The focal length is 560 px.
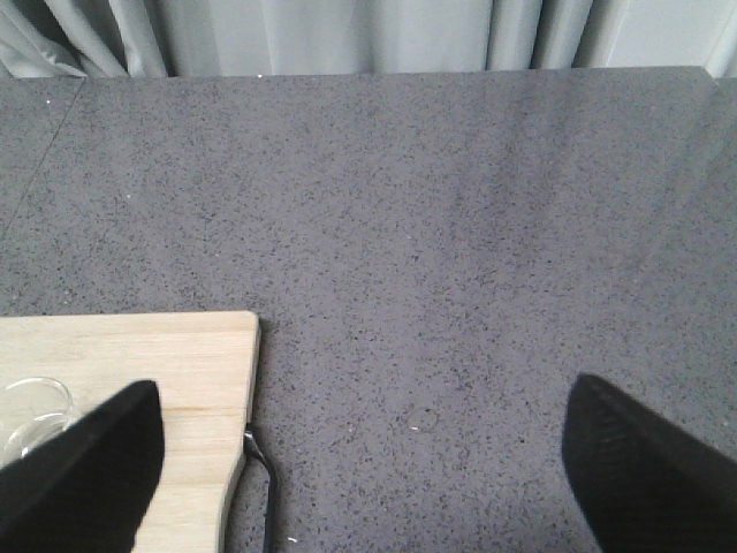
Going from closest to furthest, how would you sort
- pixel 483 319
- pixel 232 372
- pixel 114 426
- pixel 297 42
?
1. pixel 114 426
2. pixel 232 372
3. pixel 483 319
4. pixel 297 42

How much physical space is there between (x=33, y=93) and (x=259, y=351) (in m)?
0.416

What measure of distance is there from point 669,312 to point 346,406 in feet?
0.794

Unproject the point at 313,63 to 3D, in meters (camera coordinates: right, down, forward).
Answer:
(-0.064, -0.216, 0.612)

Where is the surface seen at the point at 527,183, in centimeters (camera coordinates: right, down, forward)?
(13.7, -7.1, 50.1)

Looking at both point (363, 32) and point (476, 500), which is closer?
point (476, 500)

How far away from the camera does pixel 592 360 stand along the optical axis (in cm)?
38.4

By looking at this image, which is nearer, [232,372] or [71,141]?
[232,372]

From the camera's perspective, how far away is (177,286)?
1.397ft

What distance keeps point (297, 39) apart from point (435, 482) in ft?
1.501

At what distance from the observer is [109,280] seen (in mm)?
429

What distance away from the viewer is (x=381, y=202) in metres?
0.487

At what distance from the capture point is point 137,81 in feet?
1.995

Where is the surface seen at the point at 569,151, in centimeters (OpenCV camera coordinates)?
(18.3, -10.5, 52.9)

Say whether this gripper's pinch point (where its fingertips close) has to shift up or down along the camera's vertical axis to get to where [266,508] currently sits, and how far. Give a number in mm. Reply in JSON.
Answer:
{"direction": "down", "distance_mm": 102}

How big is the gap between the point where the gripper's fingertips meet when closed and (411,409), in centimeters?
25.2

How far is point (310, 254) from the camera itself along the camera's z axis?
1.467 ft

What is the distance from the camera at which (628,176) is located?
506 millimetres

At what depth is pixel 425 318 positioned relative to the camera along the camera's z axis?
1.333ft

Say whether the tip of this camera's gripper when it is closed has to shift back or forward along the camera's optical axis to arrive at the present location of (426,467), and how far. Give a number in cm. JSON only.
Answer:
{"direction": "forward", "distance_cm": 21.9}

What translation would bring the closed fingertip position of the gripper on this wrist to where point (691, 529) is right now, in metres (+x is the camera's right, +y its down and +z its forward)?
(0.043, 0.005, -0.039)

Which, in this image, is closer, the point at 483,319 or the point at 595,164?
the point at 483,319

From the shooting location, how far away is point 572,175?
0.507 meters

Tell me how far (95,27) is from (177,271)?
1.003 feet

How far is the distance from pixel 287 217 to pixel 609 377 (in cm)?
27.4

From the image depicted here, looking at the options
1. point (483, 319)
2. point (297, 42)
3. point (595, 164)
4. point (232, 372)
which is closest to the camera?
point (232, 372)

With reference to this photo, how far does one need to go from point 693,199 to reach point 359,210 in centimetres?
28.5
